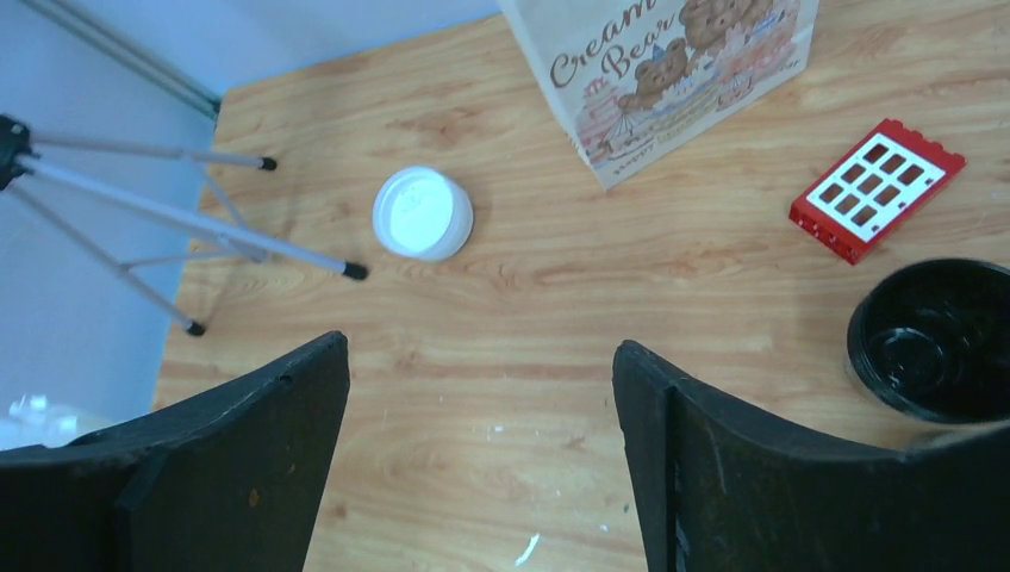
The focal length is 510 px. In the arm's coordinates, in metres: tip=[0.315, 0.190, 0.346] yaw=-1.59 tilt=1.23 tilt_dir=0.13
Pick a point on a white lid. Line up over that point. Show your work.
White lid: at (415, 203)
Going straight down, the gripper lands at: (650, 415)
Offset right in the picture ~ -0.211 m
Offset up in the picture ~ 0.218 m
Picture right, in the arm's axes = (cos(yaw), sin(yaw)) = (cos(-1.59), sin(-1.59)) = (-0.019, -1.000)
Picture up, in the arm's axes = (-sin(yaw), cos(yaw)) = (1.000, -0.019)
Move = offset right * picture right + offset up * picture up = -0.211 * (-0.019, -1.000) + 0.218 * (1.000, -0.019) = (0.222, 0.207) m
New position = tip + move = (0.315, 0.190) + (0.222, 0.207) = (0.537, 0.397) m
Length of the move = sqrt(0.222**2 + 0.207**2) = 0.304 m
Lined up before moving (within 0.02 m)? 0.304 >= 0.02, so no
